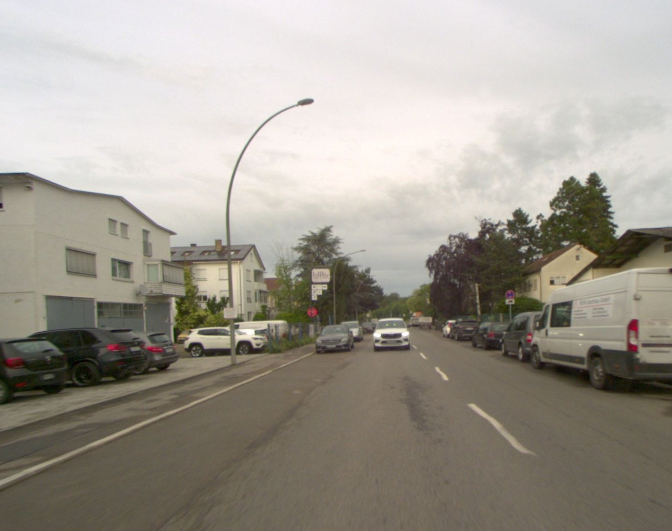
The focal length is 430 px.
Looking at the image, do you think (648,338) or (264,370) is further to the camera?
(264,370)

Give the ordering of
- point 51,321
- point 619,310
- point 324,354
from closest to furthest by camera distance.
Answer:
point 619,310, point 324,354, point 51,321

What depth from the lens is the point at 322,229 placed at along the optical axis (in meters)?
58.7

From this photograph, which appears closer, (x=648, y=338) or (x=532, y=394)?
(x=648, y=338)

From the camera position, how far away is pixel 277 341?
2344cm

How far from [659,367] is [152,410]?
9.93 m

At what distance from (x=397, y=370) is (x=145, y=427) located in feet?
25.4

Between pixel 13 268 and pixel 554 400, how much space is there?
86.0 feet

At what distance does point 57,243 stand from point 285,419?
75.5 ft

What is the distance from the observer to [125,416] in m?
8.57

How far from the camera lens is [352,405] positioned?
27.4 feet

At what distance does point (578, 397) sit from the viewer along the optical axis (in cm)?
780

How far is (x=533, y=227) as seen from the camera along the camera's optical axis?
7628 centimetres

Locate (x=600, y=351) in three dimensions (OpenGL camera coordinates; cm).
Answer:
(570, -181, -845)

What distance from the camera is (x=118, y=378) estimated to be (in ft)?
43.4

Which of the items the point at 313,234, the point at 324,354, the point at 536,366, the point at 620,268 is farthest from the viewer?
the point at 313,234

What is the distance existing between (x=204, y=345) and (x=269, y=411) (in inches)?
638

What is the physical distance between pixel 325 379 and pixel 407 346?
1096 cm

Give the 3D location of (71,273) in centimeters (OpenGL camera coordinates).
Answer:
(-1449, -69, -2638)

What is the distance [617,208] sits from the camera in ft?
215

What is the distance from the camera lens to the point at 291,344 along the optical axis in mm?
26156

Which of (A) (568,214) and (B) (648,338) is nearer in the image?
(B) (648,338)

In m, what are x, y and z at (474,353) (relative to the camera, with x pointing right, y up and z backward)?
(6.20, -3.88, -18.14)
